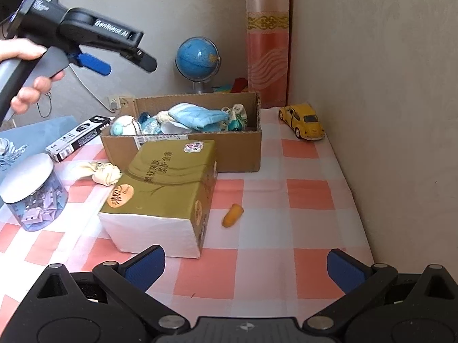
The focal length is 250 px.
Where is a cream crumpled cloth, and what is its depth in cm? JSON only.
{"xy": [101, 172], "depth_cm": 31.2}
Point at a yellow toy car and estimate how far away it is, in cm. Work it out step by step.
Location: (303, 121)
Endpoints: (291, 128), (316, 115)
Apparent span = √((316 - 291)² + (128 - 115)²) = 28 px
Real span ≈ 4.9 cm
Depth = focal length × real span / apparent span = 250 × 4.9 / 28 = 43.8 cm
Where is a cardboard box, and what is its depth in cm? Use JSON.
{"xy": [242, 148], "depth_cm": 31.9}
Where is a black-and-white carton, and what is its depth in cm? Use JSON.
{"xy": [81, 136], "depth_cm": 42.5}
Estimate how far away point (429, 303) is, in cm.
5.5
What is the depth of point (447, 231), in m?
0.13
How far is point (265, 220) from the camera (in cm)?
27.6
